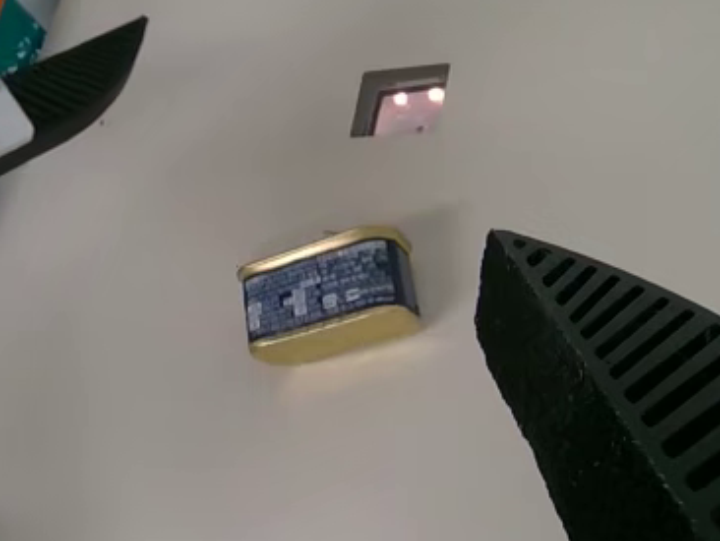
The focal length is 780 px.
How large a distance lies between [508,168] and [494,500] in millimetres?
187

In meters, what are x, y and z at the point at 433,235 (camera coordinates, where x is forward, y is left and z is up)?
(0.465, -0.043, 0.021)

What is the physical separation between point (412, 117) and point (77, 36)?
14.79 inches

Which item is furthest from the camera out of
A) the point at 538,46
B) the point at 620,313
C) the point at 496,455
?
the point at 538,46

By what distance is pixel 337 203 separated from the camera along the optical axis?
0.503m

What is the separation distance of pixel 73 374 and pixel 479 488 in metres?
0.304

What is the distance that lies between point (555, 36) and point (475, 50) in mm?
50

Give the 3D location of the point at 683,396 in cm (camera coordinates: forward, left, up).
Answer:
(8.7, -3.4, -1.3)

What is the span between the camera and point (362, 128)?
1.693 ft

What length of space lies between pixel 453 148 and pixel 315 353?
15.1 centimetres

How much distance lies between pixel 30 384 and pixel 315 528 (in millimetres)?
263

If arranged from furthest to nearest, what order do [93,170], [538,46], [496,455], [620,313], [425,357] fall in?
1. [93,170]
2. [538,46]
3. [425,357]
4. [496,455]
5. [620,313]

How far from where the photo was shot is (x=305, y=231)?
50.4cm

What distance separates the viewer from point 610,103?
45.1 cm

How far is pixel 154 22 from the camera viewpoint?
2.142ft

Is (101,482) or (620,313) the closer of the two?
(620,313)

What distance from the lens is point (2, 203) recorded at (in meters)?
0.653

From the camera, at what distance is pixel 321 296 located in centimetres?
42.0

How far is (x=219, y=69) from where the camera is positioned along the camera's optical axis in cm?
59.5

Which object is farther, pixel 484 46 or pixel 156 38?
pixel 156 38

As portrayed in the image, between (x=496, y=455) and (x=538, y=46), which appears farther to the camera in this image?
(x=538, y=46)

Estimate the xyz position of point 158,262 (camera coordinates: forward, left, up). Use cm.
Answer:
(54.8, 14.6, 0.6)

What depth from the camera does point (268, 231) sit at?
0.517 m
